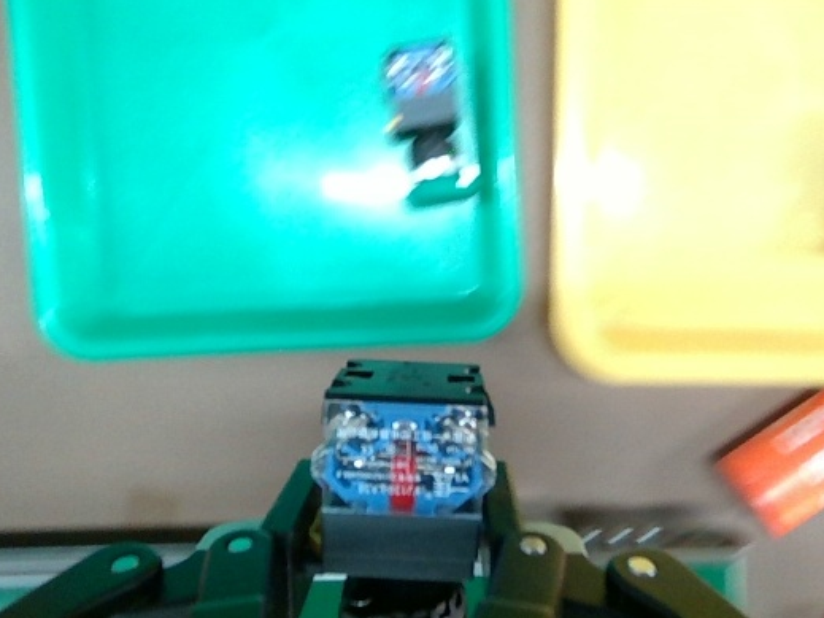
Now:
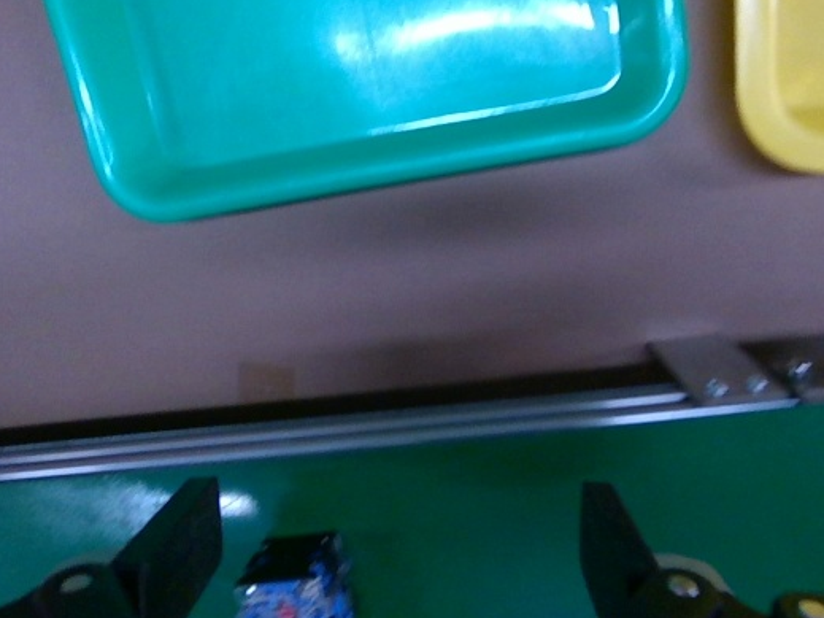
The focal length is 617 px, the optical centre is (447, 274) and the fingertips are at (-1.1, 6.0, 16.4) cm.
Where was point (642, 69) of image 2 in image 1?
[490, 285]
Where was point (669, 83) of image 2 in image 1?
[510, 298]
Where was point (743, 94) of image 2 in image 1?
[563, 314]
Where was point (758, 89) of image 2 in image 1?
[576, 309]
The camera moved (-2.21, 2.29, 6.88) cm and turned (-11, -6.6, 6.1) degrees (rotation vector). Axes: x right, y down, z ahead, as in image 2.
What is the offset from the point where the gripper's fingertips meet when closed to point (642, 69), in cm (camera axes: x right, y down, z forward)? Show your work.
In image 1: (490, 285)
Lens distortion: small
Corrected for the turn = (490, 285) rotated by (11, 6.6, -6.1) degrees = (558, 156)
Parallax in y = 156 − 69 = 87 px
Pixels from centre = 156 − 274 = -118 px
Depth = (focal length × move down − pixels from centre × move ahead) / parallax = (617 × 2.29 − (-118) × 6.88) / 87 = (1412.93 − (-811.84)) / 87 = 2224.77 / 87 = 25.6 cm
Right of the camera = (x − centre x) × depth / focal length = (642 − 447) × 25.6 / 617 = 8.1 cm
Down from the camera = (y − centre y) × depth / focal length = (69 − 274) × 25.6 / 617 = -8.5 cm
From the fingertips = (right, down, depth) − fingertips = (8.1, -8.5, 25.6) − (-1.1, 6.0, 16.4) = (9.2, -14.5, 9.2) cm
Would closing now pinch that exact spot? no
